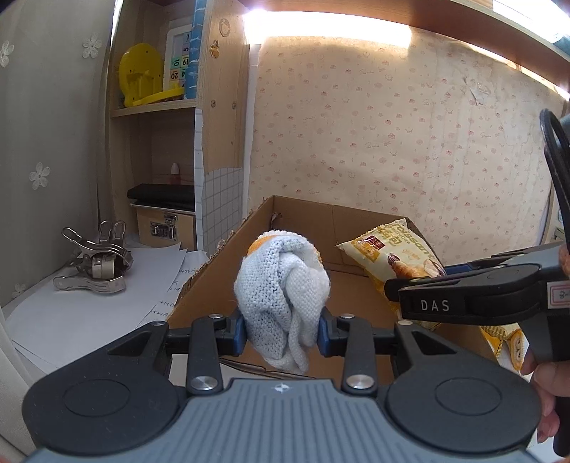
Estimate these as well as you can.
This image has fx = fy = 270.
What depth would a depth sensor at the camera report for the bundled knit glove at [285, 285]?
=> 11.4cm
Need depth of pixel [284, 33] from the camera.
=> 34.3cm
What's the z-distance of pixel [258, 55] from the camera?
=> 37.0cm
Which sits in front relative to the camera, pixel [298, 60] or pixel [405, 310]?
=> Pixel [405, 310]
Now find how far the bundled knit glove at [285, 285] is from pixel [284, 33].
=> 43.3cm
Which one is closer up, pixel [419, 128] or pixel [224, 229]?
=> Pixel [419, 128]
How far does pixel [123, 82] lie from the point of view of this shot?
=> 31.4cm
